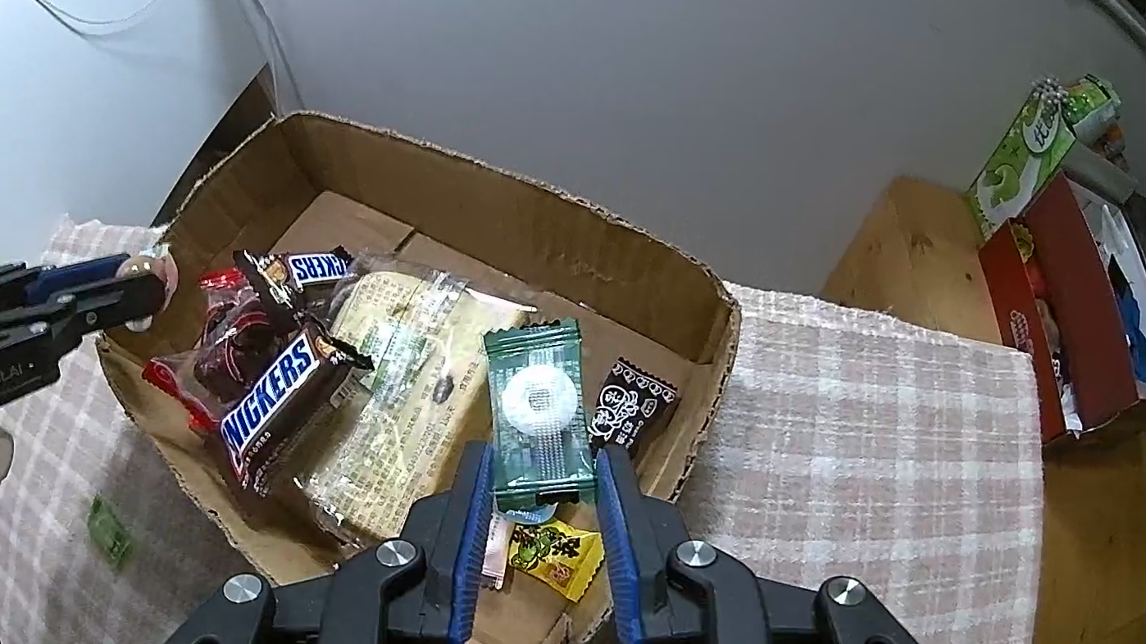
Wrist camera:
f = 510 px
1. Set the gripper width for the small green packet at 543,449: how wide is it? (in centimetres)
2.3 centimetres
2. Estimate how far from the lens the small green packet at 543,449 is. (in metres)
0.119 metres
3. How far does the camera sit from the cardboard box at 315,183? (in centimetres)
27.9 centimetres
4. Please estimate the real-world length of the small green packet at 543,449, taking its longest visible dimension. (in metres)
0.046 metres
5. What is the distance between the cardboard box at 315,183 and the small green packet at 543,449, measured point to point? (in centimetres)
24.2 centimetres
